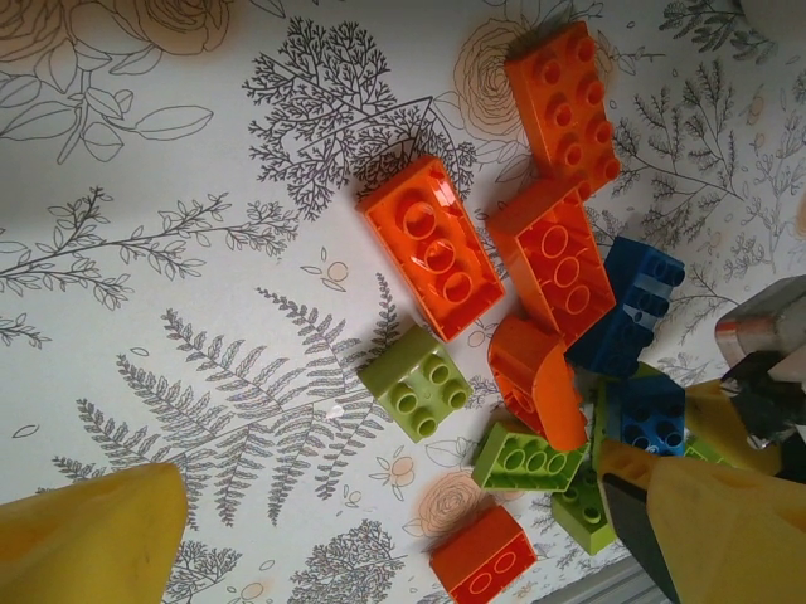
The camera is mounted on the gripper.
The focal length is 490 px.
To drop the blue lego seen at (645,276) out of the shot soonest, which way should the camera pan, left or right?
left

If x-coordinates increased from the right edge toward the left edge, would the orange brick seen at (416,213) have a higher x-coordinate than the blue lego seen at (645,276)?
yes

